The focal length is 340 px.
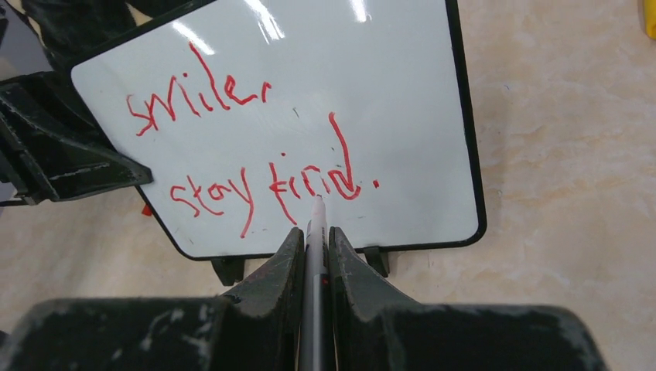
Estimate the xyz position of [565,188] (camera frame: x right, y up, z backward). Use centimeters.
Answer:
(19.1, -0.1, -26.7)

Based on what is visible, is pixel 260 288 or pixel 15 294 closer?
pixel 260 288

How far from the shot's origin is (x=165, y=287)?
38.2 cm

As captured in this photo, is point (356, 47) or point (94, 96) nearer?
point (356, 47)

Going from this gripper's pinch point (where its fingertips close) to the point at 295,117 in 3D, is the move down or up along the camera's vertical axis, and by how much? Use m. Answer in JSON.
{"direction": "up", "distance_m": 0.069}

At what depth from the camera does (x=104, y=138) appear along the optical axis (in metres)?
0.296

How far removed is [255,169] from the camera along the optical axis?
0.883 ft

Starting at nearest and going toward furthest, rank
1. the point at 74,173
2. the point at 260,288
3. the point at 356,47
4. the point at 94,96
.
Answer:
the point at 260,288 < the point at 356,47 < the point at 94,96 < the point at 74,173

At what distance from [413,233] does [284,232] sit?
0.112 m

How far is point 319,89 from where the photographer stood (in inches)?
8.65

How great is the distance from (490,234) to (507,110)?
12.0 cm

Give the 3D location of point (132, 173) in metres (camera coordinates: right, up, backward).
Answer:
(-0.176, 0.013, -0.299)

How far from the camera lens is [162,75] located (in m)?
0.244

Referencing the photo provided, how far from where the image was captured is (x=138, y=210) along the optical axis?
45.2cm

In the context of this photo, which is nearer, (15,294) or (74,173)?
(74,173)

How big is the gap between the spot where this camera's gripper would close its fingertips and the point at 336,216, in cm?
12.4

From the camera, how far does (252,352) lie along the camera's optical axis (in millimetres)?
37

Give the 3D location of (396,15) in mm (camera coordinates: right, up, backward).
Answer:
(38, 95, -184)

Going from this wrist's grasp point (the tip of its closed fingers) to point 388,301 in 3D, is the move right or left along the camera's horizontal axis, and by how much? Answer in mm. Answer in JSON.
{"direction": "right", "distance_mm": 17}

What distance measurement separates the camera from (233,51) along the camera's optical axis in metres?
0.220

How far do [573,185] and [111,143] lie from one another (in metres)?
0.394

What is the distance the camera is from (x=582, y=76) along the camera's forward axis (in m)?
0.295

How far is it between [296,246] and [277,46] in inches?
5.88

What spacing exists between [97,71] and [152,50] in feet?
0.191

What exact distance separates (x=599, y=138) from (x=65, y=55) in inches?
25.22

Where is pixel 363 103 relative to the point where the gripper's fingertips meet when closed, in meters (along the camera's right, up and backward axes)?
(0.027, 0.075, -0.068)

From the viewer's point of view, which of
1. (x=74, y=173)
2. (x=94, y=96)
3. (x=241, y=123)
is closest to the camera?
(x=241, y=123)
